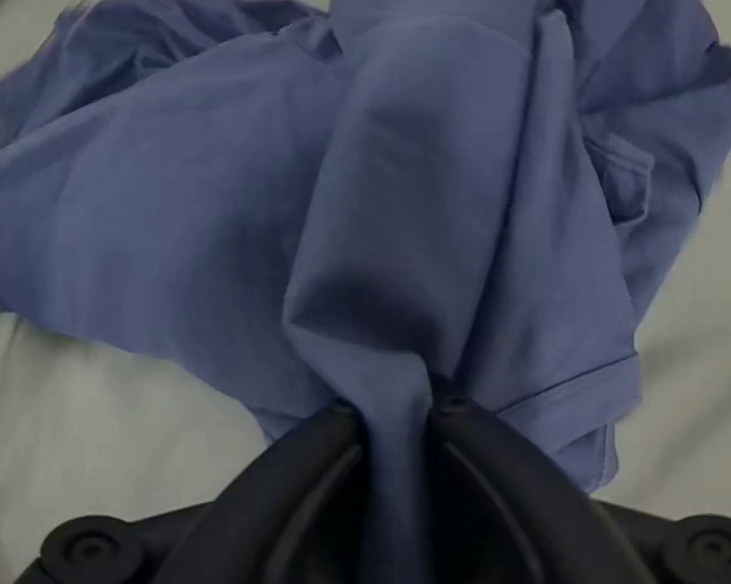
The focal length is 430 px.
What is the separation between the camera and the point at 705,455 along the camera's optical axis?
0.402ft

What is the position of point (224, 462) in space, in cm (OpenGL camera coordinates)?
(-5.6, -7.0, -16.0)

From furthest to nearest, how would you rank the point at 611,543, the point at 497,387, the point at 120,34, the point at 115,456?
the point at 120,34
the point at 115,456
the point at 497,387
the point at 611,543

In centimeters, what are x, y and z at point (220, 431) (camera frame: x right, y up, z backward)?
(-5.8, -5.8, -16.3)

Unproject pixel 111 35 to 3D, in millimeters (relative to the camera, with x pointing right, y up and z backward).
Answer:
(-165, 150, -204)

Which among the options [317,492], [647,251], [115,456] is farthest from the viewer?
[115,456]

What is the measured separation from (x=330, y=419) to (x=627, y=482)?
115 mm

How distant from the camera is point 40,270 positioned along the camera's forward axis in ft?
0.596

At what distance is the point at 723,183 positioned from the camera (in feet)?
0.476

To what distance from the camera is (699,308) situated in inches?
5.38

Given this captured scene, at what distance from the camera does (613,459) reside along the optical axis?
0.428 ft

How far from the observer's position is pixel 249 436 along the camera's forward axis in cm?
16.1

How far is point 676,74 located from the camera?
0.133m

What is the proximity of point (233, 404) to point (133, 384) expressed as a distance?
0.053 metres

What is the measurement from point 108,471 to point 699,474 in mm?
245

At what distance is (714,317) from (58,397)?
302 mm

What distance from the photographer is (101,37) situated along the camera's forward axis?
0.204 m

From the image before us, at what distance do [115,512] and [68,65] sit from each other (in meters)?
0.261

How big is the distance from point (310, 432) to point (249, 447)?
8.5 centimetres

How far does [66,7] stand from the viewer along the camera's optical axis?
325 mm

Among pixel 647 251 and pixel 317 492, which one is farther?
pixel 647 251

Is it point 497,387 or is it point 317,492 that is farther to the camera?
point 497,387
